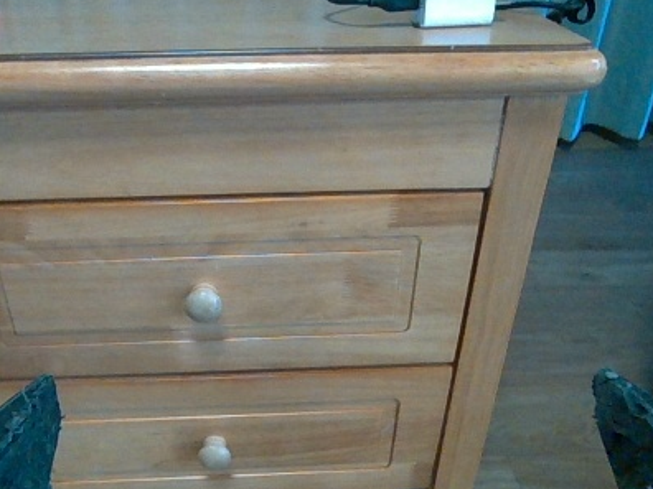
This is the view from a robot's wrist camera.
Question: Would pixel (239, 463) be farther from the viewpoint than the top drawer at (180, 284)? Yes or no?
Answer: Yes.

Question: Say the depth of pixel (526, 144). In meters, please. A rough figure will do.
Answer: About 0.43 meters.

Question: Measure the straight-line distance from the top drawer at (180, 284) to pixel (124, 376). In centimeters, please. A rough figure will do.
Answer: Looks like 10 centimeters.

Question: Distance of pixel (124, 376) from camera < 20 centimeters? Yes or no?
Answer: No.

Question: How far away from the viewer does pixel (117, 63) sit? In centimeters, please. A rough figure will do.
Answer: Maybe 36 centimeters.

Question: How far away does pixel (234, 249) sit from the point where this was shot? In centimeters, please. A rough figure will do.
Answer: 44 centimeters.

